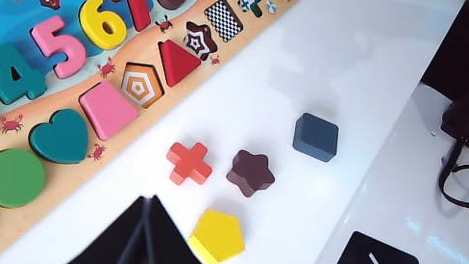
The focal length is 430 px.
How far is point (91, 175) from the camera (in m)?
0.311
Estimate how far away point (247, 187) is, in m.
0.334
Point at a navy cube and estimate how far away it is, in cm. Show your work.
Location: (315, 136)
Edge pixels: (295, 128), (336, 146)
Size in pixels = √((336 - 295)² + (146 - 128)²) = 45 px
True size ≈ 3.7 cm
Depth = focal length × true size / size in pixels = 430 × 3.7 / 45 = 35.4 cm
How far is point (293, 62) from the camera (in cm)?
42.3
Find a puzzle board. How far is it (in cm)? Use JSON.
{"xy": [93, 13], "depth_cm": 34.0}
